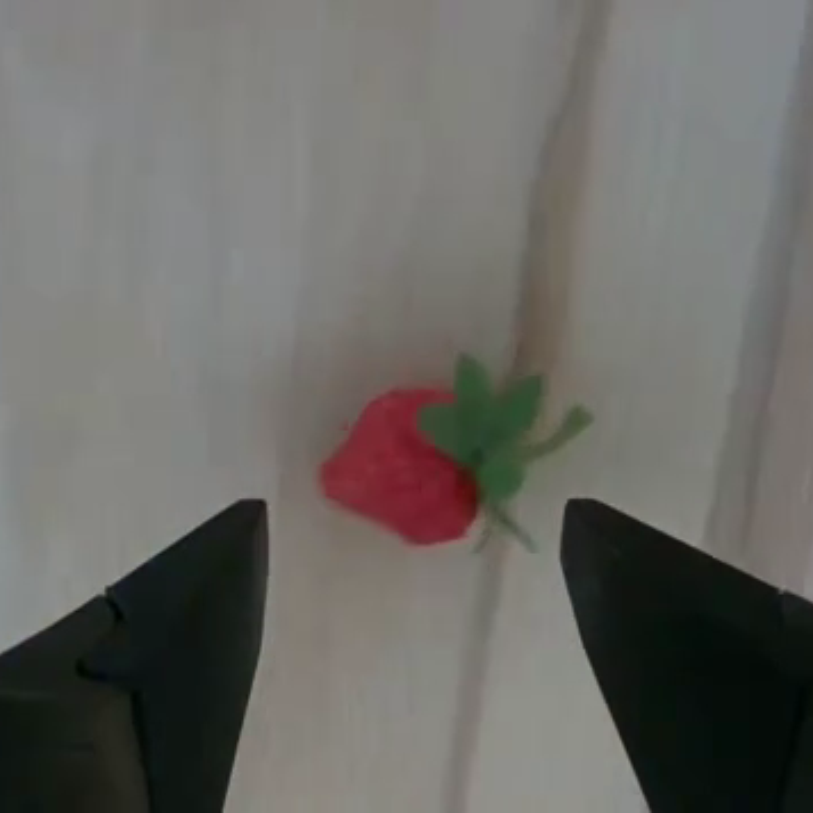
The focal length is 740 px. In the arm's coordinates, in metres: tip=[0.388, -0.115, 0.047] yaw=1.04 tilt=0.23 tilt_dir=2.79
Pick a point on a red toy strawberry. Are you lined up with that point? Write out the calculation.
Red toy strawberry: at (431, 458)
Spot straight below the gripper: (413, 479)
Offset right in the image ≈ 0.004 m
Offset up in the image ≈ 0.005 m
Image right, in the arm's axes = (cos(yaw), sin(yaw)) = (cos(1.04), sin(1.04)) = (0.506, 0.862)
Image up, in the arm's axes = (-sin(yaw), cos(yaw)) = (-0.862, 0.506)
Move = offset right × image right + offset up × image up = 0.004 × (0.506, 0.862) + 0.005 × (-0.862, 0.506) = (-0.002, 0.006) m
Goal = tip + move = (0.388, -0.115) + (-0.002, 0.006) = (0.386, -0.109) m
Length of the move = √((-0.002)² + 0.006²) = 0.006 m
Lined up (within 0.02 m)? 0.006 < 0.02, so yes
